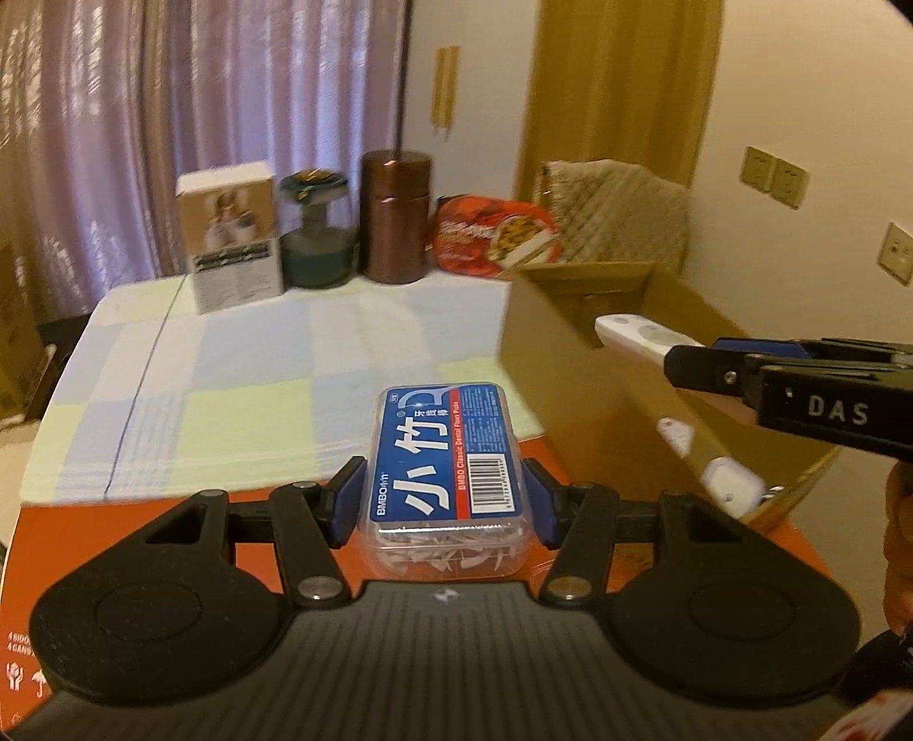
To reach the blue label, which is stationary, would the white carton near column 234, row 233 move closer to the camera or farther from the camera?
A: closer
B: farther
A
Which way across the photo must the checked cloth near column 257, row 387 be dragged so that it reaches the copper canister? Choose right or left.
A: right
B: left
A
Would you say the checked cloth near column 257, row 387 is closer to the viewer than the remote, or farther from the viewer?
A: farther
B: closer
A
